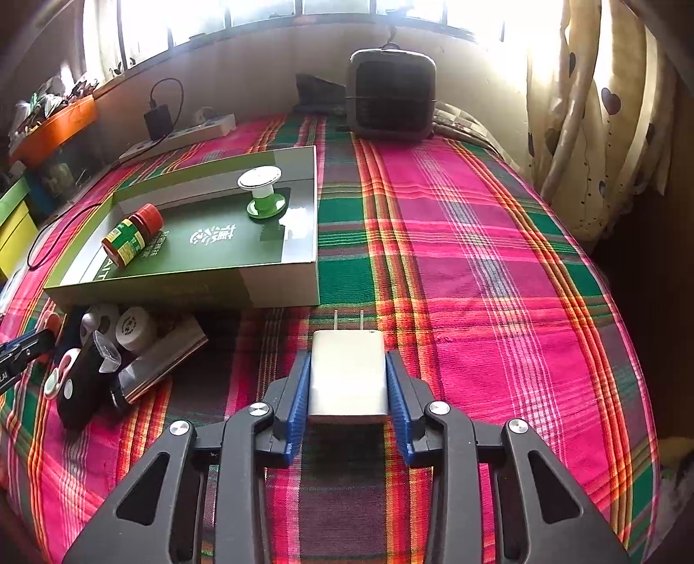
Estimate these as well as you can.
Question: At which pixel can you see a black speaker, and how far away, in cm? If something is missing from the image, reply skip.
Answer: [392, 93], 26.6 centimetres

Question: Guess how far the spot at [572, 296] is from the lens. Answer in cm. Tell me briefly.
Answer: The camera sees the spot at [572, 296] at a depth of 15.2 centimetres.

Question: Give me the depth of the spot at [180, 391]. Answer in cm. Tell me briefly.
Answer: Relative to the camera, the spot at [180, 391] sits at a depth of 11.6 centimetres.

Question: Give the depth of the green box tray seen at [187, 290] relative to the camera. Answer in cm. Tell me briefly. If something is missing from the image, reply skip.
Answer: Looking through the camera, the green box tray seen at [187, 290] is about 12.9 centimetres away.

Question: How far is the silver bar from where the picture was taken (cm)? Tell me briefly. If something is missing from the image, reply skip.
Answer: The silver bar has a depth from the camera of 11.4 centimetres.

